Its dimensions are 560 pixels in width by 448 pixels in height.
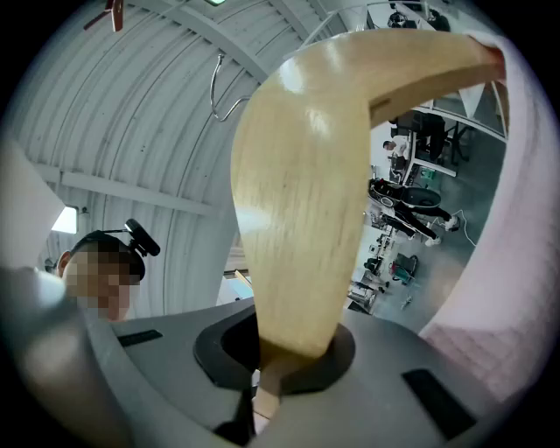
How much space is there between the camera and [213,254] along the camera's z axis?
1798 millimetres

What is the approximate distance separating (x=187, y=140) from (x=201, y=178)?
1.471ft

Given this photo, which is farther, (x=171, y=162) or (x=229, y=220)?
(x=229, y=220)

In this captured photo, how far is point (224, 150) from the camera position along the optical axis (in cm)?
141.2

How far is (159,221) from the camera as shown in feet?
3.879

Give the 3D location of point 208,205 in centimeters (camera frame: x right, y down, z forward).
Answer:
(-88.5, -28.6, 151.8)

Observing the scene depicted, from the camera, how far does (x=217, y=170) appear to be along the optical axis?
1.448 metres

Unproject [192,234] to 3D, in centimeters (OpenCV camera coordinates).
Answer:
(-110.6, 8.5, 149.1)

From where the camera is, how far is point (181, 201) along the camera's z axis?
1244mm

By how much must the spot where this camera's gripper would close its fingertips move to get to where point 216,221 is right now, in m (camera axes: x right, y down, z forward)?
(-0.832, -0.137, 1.548)

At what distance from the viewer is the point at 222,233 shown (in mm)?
1773

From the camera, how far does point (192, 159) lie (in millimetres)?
1203

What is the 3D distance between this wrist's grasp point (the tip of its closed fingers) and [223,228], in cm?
182.5

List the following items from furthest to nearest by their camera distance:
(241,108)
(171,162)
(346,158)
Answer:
(241,108), (171,162), (346,158)

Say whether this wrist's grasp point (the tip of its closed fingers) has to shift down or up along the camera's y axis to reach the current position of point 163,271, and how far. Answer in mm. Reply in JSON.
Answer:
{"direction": "down", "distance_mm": 509}

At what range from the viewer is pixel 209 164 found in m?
1.360

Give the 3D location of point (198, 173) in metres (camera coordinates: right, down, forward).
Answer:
(-0.932, -0.622, 1.309)

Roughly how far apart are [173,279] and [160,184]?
1.247 meters

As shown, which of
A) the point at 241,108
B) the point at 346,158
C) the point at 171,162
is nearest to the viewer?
the point at 346,158

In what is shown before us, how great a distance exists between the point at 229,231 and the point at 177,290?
1.193 meters

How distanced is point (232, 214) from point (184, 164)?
34.15 inches

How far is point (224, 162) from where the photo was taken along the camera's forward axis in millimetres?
1472

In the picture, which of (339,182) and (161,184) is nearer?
(339,182)

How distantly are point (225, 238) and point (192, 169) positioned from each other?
3.321ft

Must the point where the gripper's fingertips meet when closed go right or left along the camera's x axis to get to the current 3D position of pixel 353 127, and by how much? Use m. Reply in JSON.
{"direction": "right", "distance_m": 0.039}

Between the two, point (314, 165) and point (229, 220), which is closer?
point (314, 165)

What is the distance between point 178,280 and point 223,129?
2.061m
